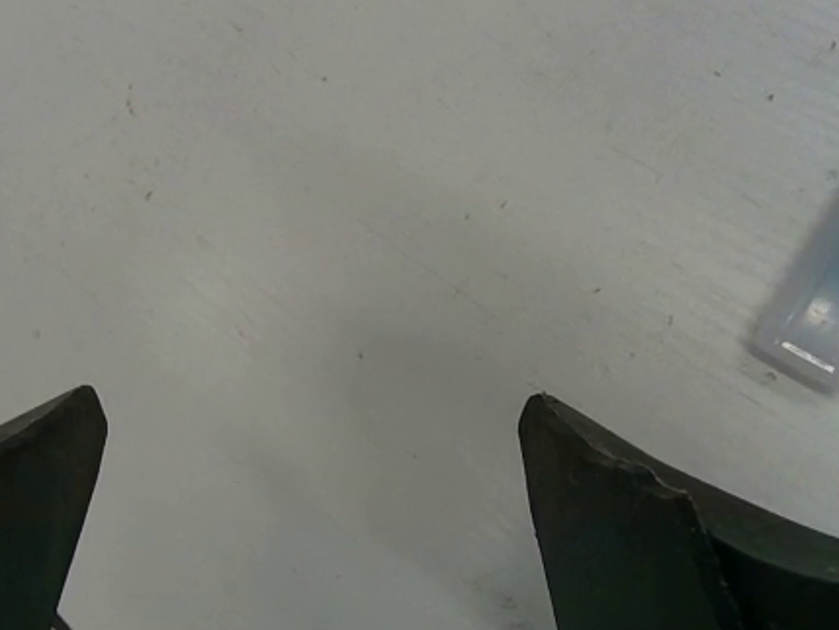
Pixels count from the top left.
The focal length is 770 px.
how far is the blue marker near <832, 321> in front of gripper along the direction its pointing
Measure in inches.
About 1.1 inches.

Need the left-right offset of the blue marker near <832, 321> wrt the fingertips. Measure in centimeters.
Right: 11.7 centimeters.

